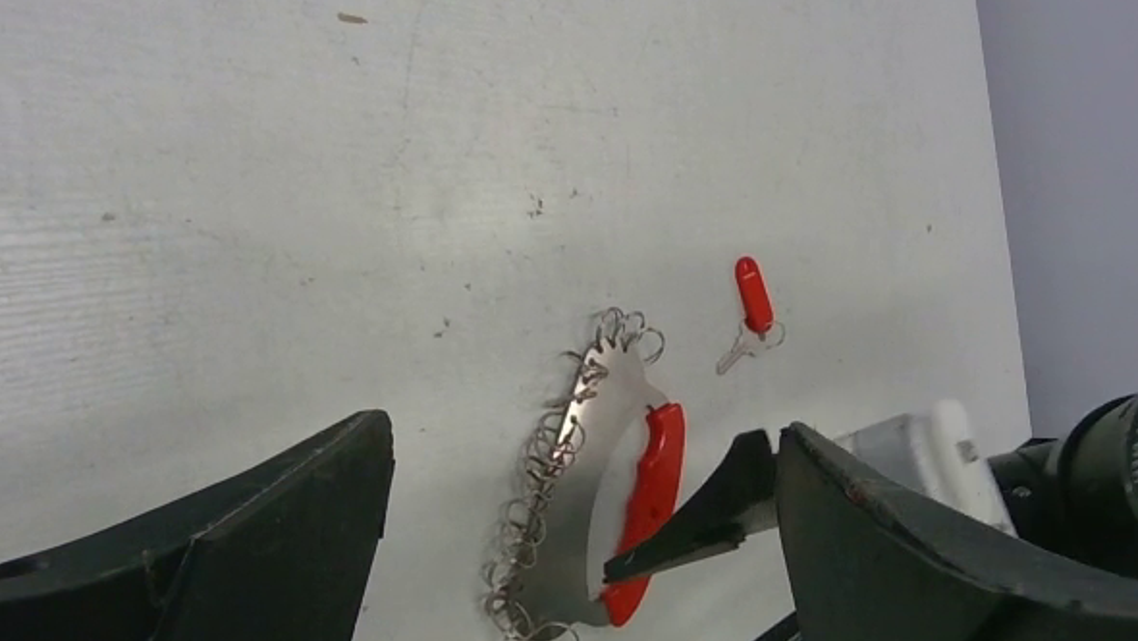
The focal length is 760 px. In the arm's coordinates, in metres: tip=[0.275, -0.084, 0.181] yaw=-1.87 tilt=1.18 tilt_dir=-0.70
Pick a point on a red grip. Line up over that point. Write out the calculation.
Red grip: at (757, 307)
Where the gripper would land: (275, 437)
Offset right in the picture ~ 0.284 m
Offset up in the picture ~ 0.086 m
Picture right, in the arm's axes = (cos(yaw), sin(yaw)) = (cos(-1.87), sin(-1.87)) = (-0.295, -0.956)
Picture up, in the arm's axes = (-sin(yaw), cos(yaw)) = (0.956, -0.295)
Move = offset right * picture right + offset up * picture up = 0.284 * (-0.295, -0.956) + 0.086 * (0.956, -0.295) = (-0.002, -0.297) m
New position = tip + move = (0.275, -0.084) + (-0.002, -0.297) = (0.273, -0.381) m
Length of the move = sqrt((-0.002)**2 + (-0.297)**2) = 0.297 m
Already lined up (within 0.02 m)? 0.297 >= 0.02, so no
